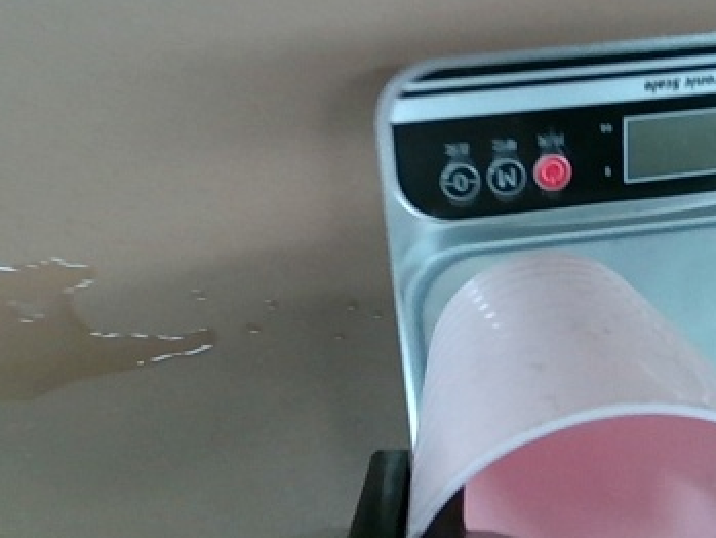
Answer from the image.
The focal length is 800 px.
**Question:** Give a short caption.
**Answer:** Pink cup over a scale beside a spill

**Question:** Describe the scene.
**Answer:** A pale pink cup is tipped over a silver electronic scale, which has a black control panel with three round buttons and a display. To the left, a puddle of liquid and a few drops lie on a plain brownish-grey surface. A dark piece, likely part of the gripper, shows at the bottom edge.

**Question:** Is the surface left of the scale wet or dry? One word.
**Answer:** Wet

**Question:** Depth of the point at (423, 518) from the viewer in cm? Return JSON.
**Answer:** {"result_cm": 13.5}

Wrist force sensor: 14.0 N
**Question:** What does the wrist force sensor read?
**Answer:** The wrist force sensor reads 14.0 N.

**Question:** Which is nearest the camera out of the point at (435, 52) and the pink cup seen at (622, 489)? Return JSON.
**Answer:** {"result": "pink cup seen at (622, 489)"}

